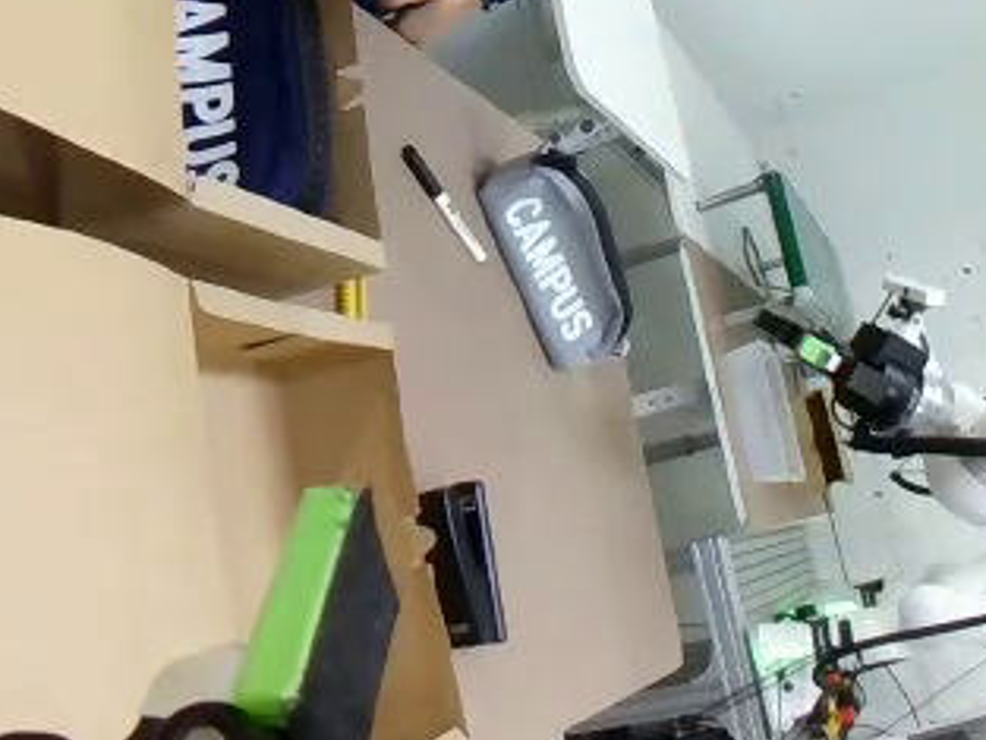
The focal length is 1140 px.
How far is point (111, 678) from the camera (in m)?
0.324
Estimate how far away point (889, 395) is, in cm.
112.5
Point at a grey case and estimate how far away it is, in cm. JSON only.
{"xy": [549, 225], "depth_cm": 107.4}
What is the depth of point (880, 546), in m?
3.162
